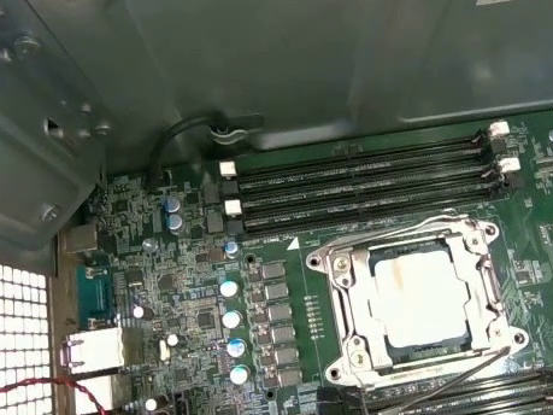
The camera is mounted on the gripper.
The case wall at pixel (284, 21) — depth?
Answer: About 16.5 cm
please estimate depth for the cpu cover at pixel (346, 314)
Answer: About 23.1 cm
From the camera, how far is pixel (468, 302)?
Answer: About 22.8 cm
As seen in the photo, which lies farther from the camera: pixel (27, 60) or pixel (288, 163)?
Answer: Pixel (288, 163)
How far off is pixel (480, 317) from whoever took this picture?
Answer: About 22.6 cm
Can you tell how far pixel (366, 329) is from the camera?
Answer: About 22.7 cm
